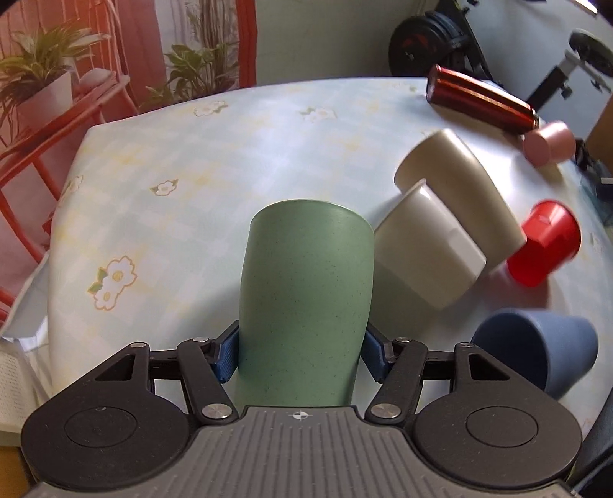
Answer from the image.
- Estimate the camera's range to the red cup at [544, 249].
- The photo places the red cup at [544, 249] at a depth of 163 mm.
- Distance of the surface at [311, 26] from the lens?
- The photo places the surface at [311, 26] at a depth of 996 mm.
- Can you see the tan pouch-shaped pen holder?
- No
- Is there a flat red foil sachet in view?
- No
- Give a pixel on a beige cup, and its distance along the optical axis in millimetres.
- [456, 187], 175 mm
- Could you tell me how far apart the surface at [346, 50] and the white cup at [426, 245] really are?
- From the surface at [346, 50] to the white cup at [426, 245] it is 1477 mm.
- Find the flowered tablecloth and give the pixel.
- [230, 153]
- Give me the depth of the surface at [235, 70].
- The camera depth at the surface at [235, 70] is 778 mm.
